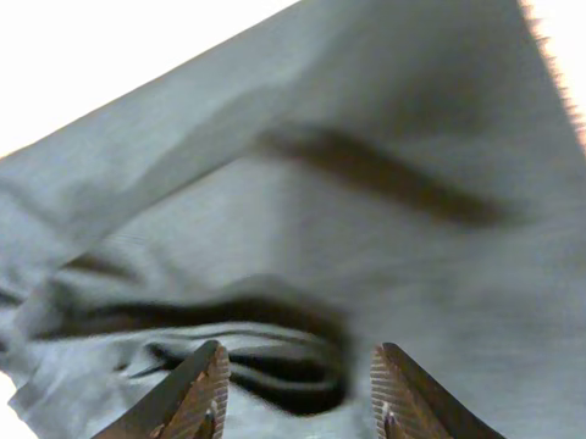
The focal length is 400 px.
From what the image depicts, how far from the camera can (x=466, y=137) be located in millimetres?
155

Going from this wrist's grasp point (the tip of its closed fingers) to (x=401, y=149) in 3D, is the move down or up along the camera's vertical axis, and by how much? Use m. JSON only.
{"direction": "up", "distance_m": 0.063}

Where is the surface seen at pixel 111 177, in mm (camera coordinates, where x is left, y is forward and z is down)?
(92, 201, -21)

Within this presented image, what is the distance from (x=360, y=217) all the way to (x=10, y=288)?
0.714 ft

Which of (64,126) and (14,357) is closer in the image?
(64,126)

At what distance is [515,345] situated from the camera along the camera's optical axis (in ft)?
0.619

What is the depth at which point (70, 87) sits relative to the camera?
0.185 m

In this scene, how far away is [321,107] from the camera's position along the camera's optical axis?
163 mm

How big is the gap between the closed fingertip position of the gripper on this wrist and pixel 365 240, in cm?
9.8

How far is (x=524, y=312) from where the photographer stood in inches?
7.10

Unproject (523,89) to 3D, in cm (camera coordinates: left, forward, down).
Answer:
(-8.5, 14.4, -4.8)

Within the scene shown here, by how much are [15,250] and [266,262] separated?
15.7 centimetres

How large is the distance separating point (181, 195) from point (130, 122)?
1.62 inches

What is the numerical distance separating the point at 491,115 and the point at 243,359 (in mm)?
165

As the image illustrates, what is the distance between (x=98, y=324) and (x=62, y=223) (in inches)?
2.39

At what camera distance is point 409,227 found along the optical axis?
177 mm

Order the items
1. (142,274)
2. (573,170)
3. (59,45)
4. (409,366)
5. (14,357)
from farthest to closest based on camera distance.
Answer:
1. (14,357)
2. (142,274)
3. (59,45)
4. (573,170)
5. (409,366)

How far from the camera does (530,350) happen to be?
18.8cm

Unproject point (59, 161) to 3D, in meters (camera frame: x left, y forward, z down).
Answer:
(0.120, 0.204, -0.030)

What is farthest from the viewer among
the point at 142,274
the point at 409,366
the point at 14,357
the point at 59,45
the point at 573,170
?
the point at 14,357

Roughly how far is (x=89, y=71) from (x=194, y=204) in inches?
2.99

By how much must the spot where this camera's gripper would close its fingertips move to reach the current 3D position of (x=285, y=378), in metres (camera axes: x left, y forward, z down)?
(0.005, 0.114, 0.050)

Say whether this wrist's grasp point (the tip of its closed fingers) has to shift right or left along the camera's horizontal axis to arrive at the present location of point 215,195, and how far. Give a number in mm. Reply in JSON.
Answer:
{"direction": "left", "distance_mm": 38}

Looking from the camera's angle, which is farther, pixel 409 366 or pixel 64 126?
pixel 64 126

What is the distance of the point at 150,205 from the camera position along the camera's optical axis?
203 millimetres

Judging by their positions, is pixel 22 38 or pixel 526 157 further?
pixel 22 38

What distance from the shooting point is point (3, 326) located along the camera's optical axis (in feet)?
0.820
